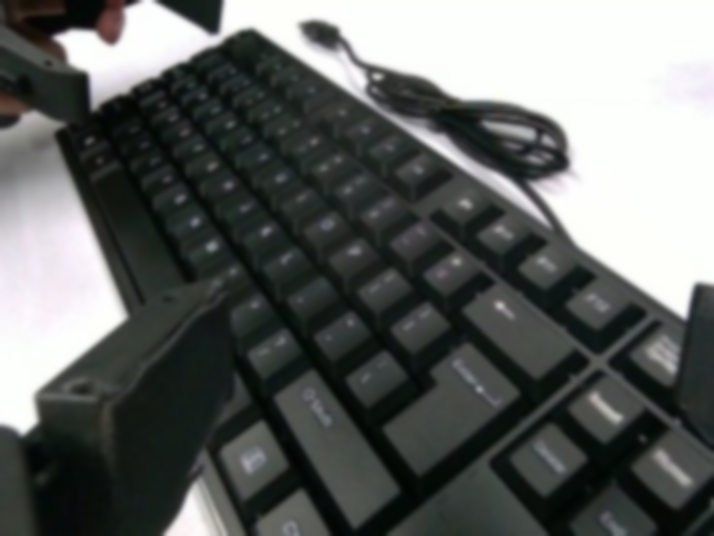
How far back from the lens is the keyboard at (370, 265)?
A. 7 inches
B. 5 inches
A
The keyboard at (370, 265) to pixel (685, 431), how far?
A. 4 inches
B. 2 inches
A
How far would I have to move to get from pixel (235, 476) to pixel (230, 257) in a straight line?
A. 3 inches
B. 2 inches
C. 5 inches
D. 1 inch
A
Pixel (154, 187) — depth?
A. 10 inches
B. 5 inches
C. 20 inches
A
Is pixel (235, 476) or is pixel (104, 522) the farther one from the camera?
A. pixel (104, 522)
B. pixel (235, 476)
B
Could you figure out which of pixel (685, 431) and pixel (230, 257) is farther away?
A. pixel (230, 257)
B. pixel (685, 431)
A
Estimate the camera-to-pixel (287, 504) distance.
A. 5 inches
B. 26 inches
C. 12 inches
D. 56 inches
A
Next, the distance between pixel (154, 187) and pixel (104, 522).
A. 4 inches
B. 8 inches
B
